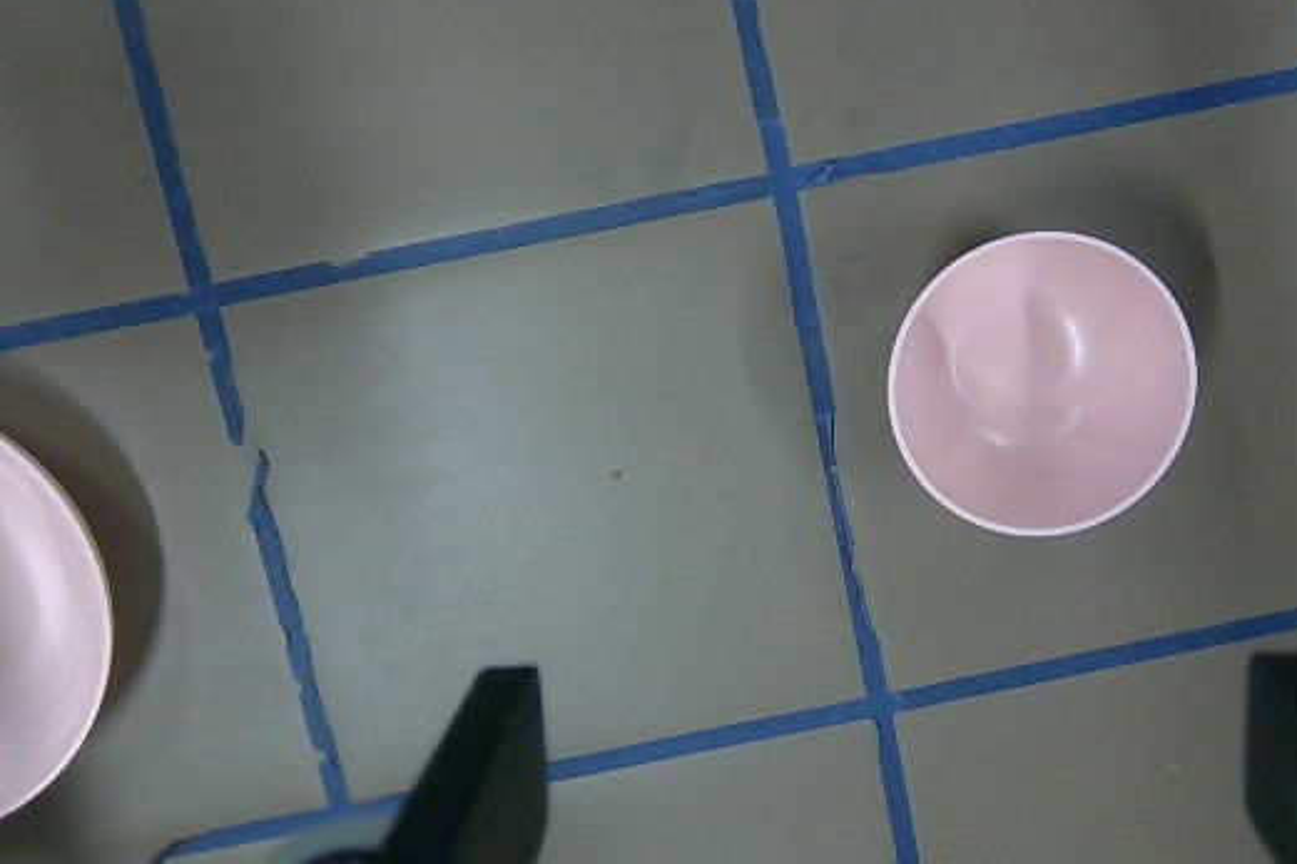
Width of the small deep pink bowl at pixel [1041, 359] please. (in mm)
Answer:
About 117 millimetres.
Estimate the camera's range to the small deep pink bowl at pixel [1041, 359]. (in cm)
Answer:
About 49.0 centimetres.
